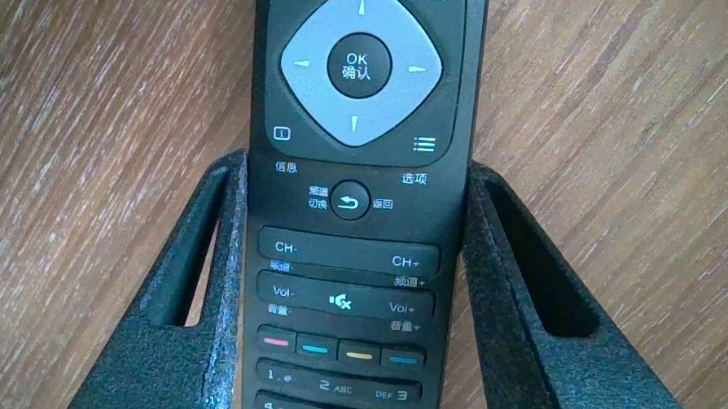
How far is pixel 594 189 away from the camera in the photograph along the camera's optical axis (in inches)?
5.30

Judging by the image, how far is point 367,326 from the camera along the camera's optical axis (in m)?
0.12

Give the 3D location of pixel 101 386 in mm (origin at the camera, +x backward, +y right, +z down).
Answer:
(-66, -34, 24)

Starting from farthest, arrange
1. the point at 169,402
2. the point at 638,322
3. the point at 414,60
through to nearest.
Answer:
the point at 638,322
the point at 414,60
the point at 169,402

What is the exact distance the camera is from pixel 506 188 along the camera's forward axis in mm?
112

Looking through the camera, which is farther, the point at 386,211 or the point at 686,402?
the point at 686,402

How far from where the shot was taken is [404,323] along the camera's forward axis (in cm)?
12.1

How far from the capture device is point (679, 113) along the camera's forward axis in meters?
0.13

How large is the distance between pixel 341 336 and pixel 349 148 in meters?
0.04

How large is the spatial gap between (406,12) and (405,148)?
0.03 metres

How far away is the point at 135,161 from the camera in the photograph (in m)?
0.14

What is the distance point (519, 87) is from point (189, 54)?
83 mm

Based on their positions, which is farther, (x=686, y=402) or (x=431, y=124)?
(x=686, y=402)

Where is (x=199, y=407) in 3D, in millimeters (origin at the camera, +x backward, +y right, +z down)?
(-65, -21, 26)

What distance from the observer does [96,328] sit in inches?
5.87

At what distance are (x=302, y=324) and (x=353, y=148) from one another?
43 millimetres

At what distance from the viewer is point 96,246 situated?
14.4 centimetres

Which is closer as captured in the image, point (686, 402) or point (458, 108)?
point (458, 108)

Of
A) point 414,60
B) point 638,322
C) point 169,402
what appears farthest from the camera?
point 638,322

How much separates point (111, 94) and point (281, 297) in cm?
7.1

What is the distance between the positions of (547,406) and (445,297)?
0.05 m

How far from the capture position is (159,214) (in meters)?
0.14

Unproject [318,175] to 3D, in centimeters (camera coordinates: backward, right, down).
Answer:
(-11.7, -1.0, -0.7)
